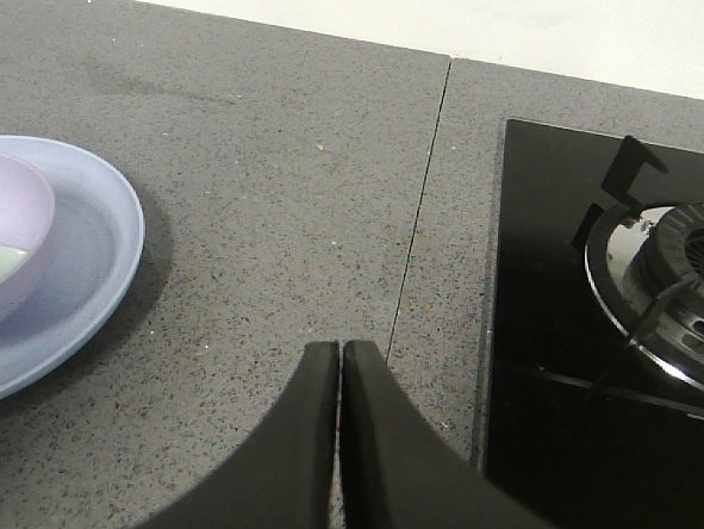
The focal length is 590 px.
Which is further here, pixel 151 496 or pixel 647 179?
pixel 647 179

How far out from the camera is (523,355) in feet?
1.174

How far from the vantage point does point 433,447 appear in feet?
0.264

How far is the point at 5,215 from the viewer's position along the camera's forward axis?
37.5 cm

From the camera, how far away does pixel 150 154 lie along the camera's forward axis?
0.471 metres

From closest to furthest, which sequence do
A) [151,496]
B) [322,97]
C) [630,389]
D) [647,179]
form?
[151,496]
[630,389]
[647,179]
[322,97]

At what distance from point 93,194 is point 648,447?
0.377 meters

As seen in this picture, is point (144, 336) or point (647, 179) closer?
point (144, 336)

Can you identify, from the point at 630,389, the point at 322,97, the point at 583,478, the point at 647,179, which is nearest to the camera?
the point at 583,478

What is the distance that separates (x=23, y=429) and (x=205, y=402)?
91 millimetres

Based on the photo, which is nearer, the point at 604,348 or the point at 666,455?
the point at 666,455

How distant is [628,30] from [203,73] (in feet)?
1.340

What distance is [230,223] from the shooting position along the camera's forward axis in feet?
1.376

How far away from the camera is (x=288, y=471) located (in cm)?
7.3

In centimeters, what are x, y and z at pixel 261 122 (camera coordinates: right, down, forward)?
(-7.9, -12.5, 51.2)

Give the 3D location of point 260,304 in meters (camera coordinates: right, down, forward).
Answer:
(-0.058, 0.025, 0.371)

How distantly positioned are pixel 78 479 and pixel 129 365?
0.065 m

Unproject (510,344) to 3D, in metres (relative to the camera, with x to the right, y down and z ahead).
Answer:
(0.096, 0.049, 0.363)

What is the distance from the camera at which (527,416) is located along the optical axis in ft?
1.082

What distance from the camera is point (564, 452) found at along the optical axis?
318mm

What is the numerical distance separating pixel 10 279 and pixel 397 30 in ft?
1.473

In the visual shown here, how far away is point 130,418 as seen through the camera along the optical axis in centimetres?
31.3

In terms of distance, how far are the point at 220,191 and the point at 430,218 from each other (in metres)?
0.159
